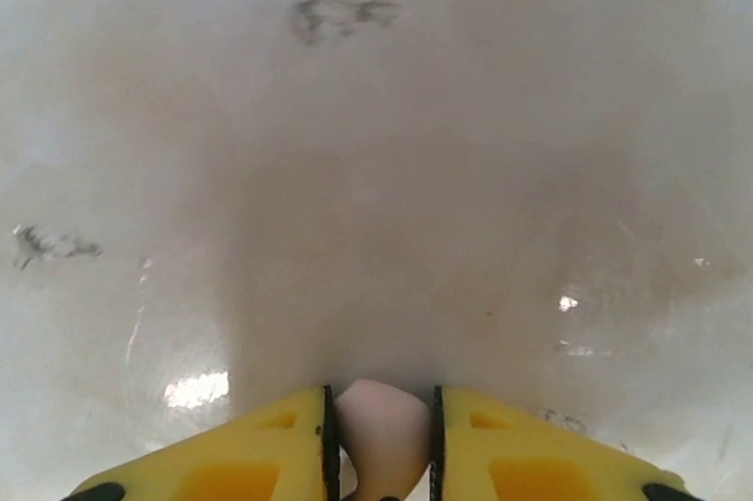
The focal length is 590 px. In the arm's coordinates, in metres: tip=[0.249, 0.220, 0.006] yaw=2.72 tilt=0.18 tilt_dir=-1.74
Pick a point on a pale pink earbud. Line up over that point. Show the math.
Pale pink earbud: pixel (379, 453)
Going straight down, the gripper lands at: (386, 421)
Gap right in the image ≈ -0.001 m
Gap up in the image ≈ 0.000 m
Image right, in the arm's axes = (cos(yaw), sin(yaw)) = (cos(2.72), sin(2.72)) = (-0.912, 0.409)
Image up, in the arm's axes = (-sin(yaw), cos(yaw)) = (-0.409, -0.912)
Move = gap right × image right + gap up × image up = -0.001 × (-0.912, 0.409) + 0.000 × (-0.409, -0.912) = (0.001, 0.000) m
Target = tip + move = (0.249, 0.220) + (0.001, 0.000) = (0.250, 0.220) m
Distance to move = √(0.001² + 0.000²) = 0.001 m
Lined up to begin with (within 0.02 m)? 0.001 < 0.02, so yes
